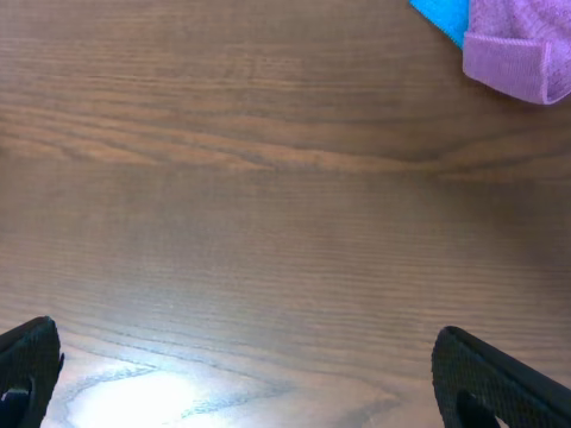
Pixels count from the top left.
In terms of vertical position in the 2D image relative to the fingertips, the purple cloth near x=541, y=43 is further up.
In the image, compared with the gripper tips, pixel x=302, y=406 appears lower.
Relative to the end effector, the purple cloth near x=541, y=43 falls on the right.
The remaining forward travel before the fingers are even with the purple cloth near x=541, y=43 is 25.7 centimeters.
